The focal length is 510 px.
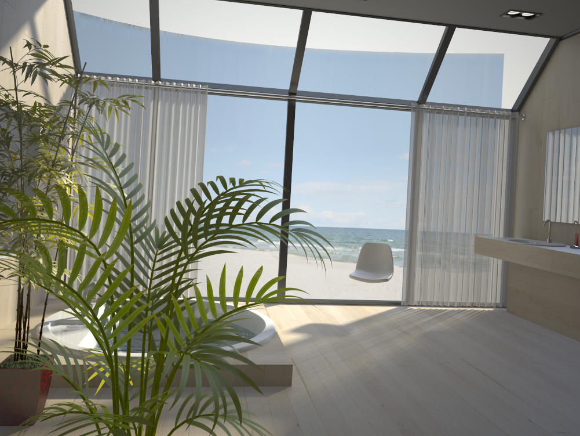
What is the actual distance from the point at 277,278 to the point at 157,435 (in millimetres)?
1480

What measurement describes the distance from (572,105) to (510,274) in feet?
5.86

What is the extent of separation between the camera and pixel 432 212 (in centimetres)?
534

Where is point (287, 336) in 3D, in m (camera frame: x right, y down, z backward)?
(-0.02, 0.92, -4.05)

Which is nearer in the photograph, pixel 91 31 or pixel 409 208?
pixel 409 208

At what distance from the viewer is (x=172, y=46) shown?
47.7ft

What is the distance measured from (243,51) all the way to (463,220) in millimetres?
11409

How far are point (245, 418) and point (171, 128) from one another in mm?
3784

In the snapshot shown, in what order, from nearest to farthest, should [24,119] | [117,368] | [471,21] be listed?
[117,368] < [24,119] < [471,21]

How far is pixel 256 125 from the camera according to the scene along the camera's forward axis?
1530 cm

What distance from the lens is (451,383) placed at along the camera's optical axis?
3221mm

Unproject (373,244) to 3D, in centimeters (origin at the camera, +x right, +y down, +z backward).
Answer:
(82, 25, -507)

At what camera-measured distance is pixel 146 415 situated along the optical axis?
1340 millimetres

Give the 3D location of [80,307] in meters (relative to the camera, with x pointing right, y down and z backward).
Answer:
(-0.53, 0.22, -1.30)

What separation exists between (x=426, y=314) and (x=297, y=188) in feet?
34.9

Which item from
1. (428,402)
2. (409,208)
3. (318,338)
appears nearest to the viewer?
(428,402)

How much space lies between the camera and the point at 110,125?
478cm

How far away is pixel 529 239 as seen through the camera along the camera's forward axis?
5.24 metres

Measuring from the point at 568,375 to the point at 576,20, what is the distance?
2.98m

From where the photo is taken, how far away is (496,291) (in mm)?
5513

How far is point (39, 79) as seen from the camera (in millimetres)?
3756

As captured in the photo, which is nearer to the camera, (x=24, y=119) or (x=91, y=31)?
(x=24, y=119)

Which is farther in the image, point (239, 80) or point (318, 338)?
point (239, 80)
